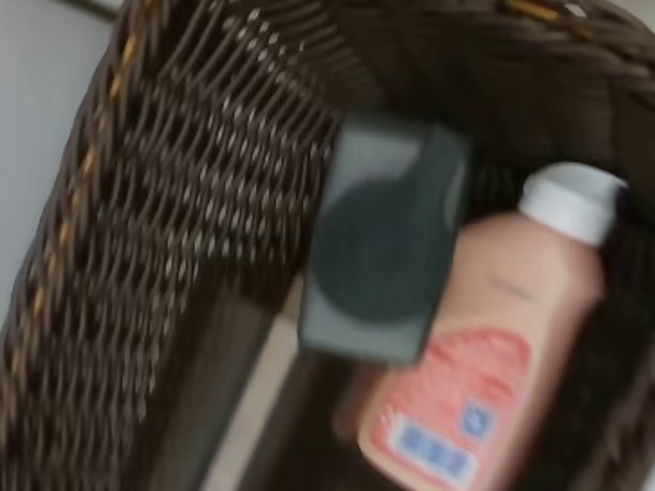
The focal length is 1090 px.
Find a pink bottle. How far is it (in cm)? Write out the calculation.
Position in the image: (448, 426)
Endpoints: (444, 298), (566, 364)
Apparent size = √((566 - 444)² + (364 - 298)²) = 139 px
Actual size ≈ 4.2 cm
Distance = focal length × actual size / apparent size = 1090 × 4.2 / 139 = 32.9 cm
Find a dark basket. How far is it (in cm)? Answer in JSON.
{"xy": [248, 38], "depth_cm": 33.0}
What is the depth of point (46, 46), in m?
0.393
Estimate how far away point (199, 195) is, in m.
0.356
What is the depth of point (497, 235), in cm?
31.3
